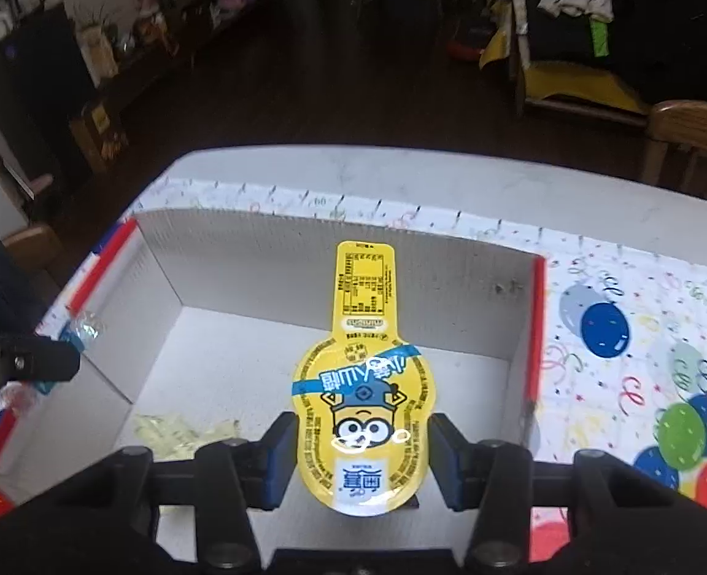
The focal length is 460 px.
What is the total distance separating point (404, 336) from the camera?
32.9 cm

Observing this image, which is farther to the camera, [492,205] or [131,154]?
[131,154]

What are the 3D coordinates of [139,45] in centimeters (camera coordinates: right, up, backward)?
(-133.7, 152.3, -233.8)

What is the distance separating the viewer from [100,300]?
0.28m

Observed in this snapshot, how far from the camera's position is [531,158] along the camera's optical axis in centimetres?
161.7

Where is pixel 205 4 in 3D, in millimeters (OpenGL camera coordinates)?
(-1083, 2081, -2758)

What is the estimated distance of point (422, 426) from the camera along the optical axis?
147 mm

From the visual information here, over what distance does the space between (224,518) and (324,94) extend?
2.32m

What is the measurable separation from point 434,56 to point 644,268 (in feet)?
7.82

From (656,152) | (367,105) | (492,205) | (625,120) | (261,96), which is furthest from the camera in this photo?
(261,96)

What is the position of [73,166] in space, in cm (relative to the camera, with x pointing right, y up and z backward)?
(-142.1, 63.5, -195.2)

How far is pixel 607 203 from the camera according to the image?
15.94 inches

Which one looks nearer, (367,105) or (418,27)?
(367,105)

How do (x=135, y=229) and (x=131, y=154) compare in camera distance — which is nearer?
(x=135, y=229)

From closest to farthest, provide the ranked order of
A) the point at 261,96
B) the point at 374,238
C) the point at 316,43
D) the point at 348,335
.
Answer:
the point at 348,335, the point at 374,238, the point at 261,96, the point at 316,43

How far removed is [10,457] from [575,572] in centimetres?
29.1

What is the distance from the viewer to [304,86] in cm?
225.0

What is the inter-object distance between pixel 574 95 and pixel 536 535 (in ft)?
6.09

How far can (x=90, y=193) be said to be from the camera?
6.298 ft

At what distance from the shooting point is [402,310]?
0.31 meters

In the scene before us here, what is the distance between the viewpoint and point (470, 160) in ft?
1.54

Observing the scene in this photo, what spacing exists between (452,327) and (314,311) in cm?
10.2

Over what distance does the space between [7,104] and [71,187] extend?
0.58m
